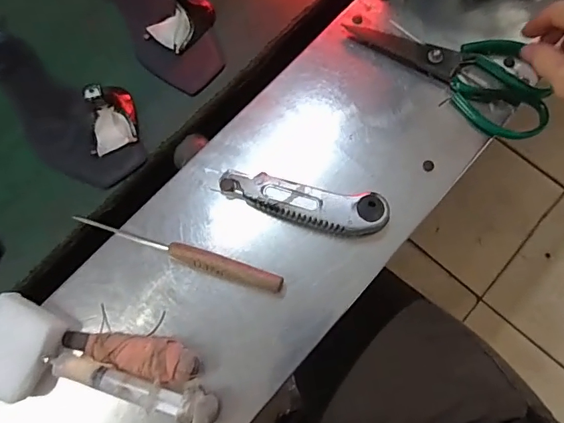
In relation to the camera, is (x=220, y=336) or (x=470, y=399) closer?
(x=220, y=336)

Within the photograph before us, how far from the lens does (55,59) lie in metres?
0.475

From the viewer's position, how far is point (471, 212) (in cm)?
122.1

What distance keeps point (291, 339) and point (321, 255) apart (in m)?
0.075

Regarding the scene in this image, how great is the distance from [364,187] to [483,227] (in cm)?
94.5

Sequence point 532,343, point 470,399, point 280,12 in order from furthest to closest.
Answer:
point 532,343 → point 280,12 → point 470,399

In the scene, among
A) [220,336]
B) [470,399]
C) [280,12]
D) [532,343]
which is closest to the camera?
[220,336]

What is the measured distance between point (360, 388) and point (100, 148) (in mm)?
349

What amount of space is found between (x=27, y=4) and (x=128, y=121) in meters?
0.190

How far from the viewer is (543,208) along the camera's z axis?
1.208 meters

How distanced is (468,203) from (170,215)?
3.340 feet

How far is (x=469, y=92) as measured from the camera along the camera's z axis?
1.406 ft

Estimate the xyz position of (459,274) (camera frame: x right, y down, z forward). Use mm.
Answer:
(479, 170, 1198)

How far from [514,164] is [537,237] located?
0.683ft

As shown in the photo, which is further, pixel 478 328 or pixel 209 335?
pixel 478 328

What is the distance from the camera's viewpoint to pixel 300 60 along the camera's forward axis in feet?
1.486

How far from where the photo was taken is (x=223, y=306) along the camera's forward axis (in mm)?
383

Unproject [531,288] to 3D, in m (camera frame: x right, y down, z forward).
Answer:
(0.669, 0.207, 1.182)

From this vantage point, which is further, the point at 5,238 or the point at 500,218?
the point at 500,218

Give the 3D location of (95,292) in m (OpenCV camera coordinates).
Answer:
(-0.160, 0.069, 0.398)

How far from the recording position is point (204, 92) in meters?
0.468

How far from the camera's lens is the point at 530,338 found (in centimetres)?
115.9

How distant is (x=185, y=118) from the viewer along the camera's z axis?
461mm
